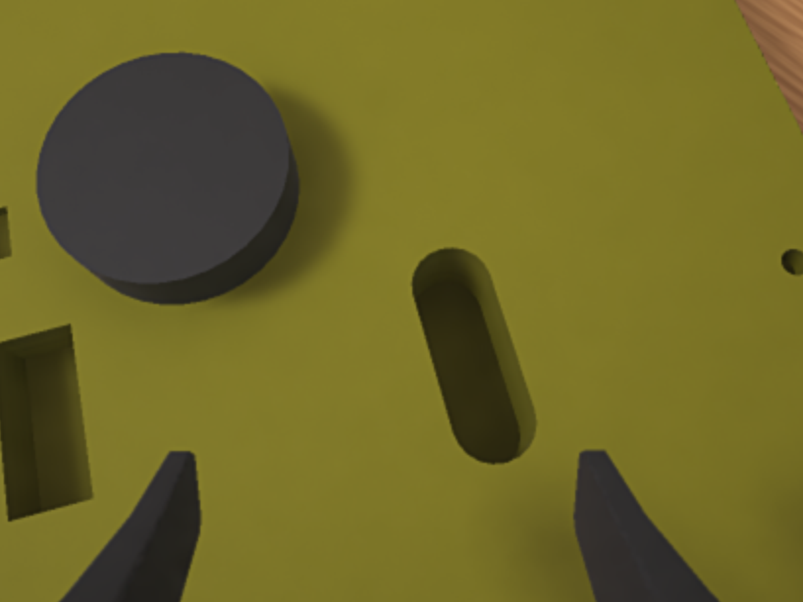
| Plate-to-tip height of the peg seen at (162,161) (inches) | 0.6 |
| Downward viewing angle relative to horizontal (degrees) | 74 |
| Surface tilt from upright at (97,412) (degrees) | 90 |
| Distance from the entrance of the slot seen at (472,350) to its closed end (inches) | 0.9 |
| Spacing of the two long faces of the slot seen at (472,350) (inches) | 0.6 |
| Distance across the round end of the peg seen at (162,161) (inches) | 1.8 |
